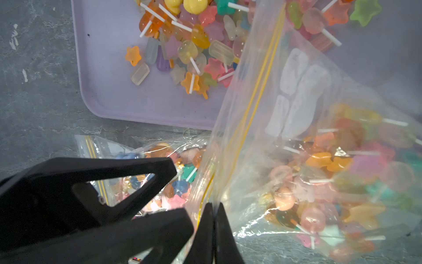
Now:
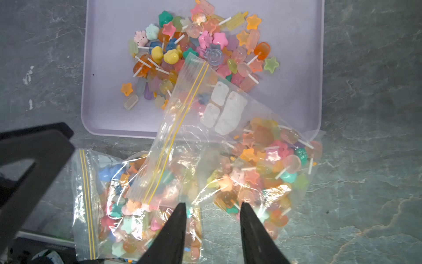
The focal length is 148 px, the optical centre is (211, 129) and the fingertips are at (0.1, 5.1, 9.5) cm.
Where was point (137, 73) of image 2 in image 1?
[144, 30]
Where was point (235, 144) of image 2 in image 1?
[303, 146]
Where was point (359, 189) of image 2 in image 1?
out of view
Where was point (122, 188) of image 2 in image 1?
[139, 182]
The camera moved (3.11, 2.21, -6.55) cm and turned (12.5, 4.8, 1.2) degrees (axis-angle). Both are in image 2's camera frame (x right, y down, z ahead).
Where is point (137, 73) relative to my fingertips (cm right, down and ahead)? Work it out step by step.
In image 1: (144, 30)
Lens distortion: small
Without the rotation = (144, 30) rotated by (-12.5, -4.8, -1.2) degrees = (135, 70)
Shift in y = 70 - 73 = -3 px, too small to triangulate
Depth by eye: about 25.3 cm
Right of the camera: about -12.7 cm
Down from the camera: about -8.9 cm
Offset = (right, down, depth) - fingertips = (-12.7, -8.9, 25.3) - (0.1, 5.1, 9.5) = (-12.8, -14.0, 15.8) cm
Between the fingers? no
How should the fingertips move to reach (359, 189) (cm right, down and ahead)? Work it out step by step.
In image 1: out of view, so can't triangulate
Depth by eye: about 20.9 cm
Right of the camera: about 21.0 cm
Down from the camera: about 7.9 cm
Offset = (right, down, depth) - fingertips = (21.0, 7.9, 20.9) - (0.1, 5.1, 9.5) = (20.9, 2.8, 11.4) cm
Between the fingers? no
